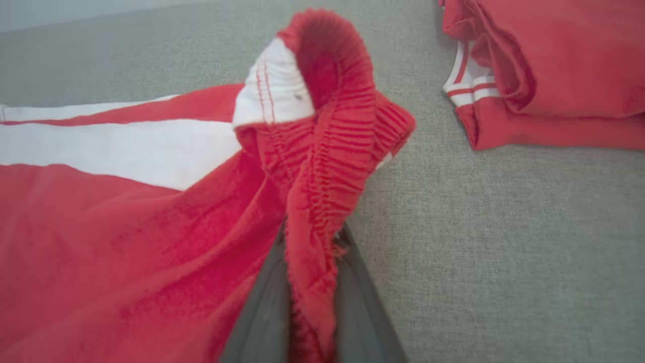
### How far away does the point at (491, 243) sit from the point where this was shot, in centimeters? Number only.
12.3

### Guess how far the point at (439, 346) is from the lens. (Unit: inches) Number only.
4.3

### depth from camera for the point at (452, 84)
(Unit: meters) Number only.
0.157

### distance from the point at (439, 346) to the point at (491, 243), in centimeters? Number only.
5.6

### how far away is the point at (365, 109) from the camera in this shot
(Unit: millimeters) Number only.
88

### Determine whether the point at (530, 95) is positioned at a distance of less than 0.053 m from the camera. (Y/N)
N

